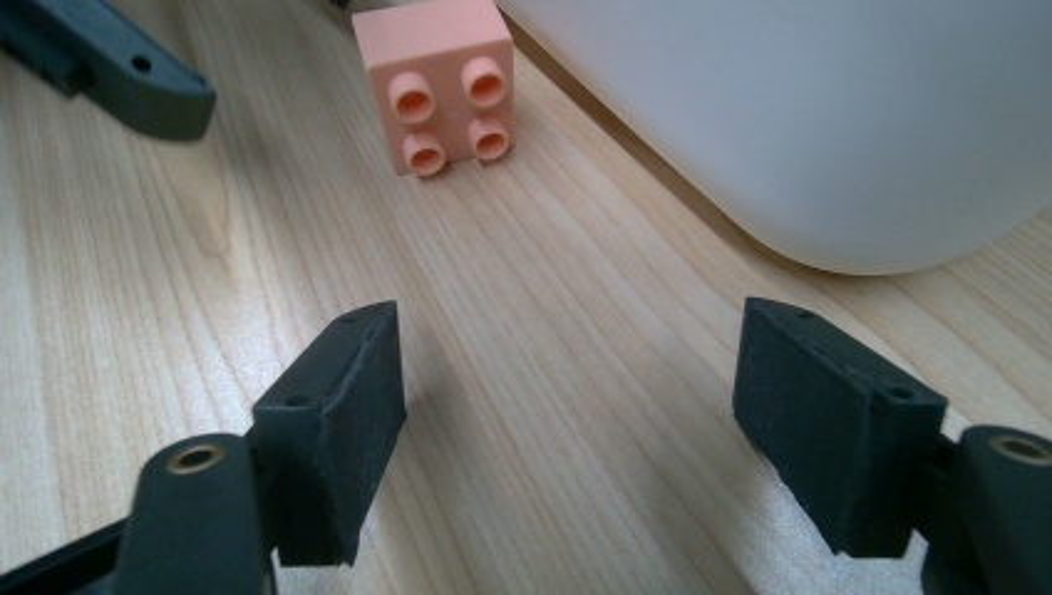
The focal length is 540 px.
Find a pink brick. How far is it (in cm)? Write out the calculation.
Pixel: (435, 43)
Edge pixels: (376, 98), (513, 65)
Apparent span = sqrt((513 - 376)^2 + (98 - 65)^2) = 141 px
True span ≈ 3.1 cm
Distance = focal length * true span / apparent span = 540 * 3.1 / 141 = 11.9 cm
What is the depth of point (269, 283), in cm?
12.0
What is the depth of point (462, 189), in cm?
13.4
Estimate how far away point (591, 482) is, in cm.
9.9
